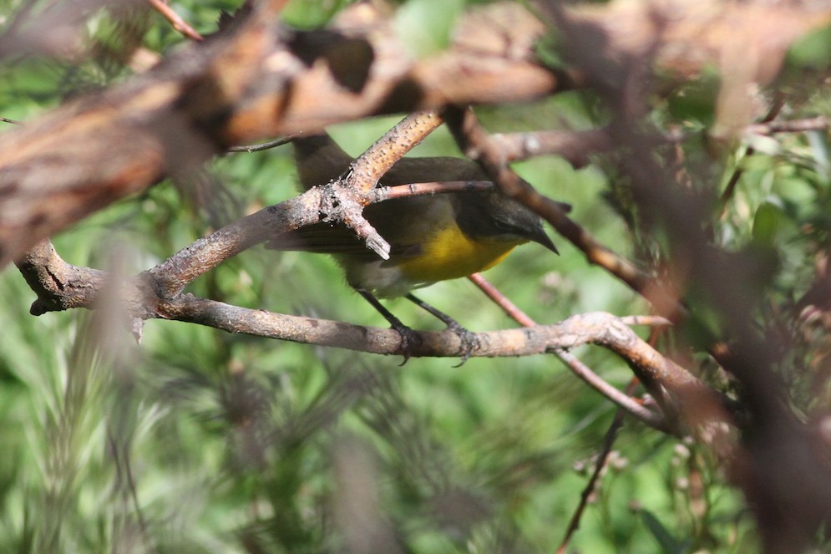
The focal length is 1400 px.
**How far is the yellow-breasted chat @ [414, 226] from me, looking through this camera? [meters]**
0.727 metres.

**From the camera's point of view, is the spot at [63, 289] or the spot at [232, 60] farther away?**
The spot at [63, 289].

**The spot at [690, 230]: more than 0.2 metres from the lens or not?**
Yes.

**Q: distance between the yellow-breasted chat @ [414, 226] and the spot at [63, 289]? [meters]**
0.295 metres.

**How far off is the spot at [690, 230] from the spot at [232, 60]? [meters]**
0.117 metres.

**How far from the camera would you say the spot at [723, 44] is? [meters]**
0.339 metres.

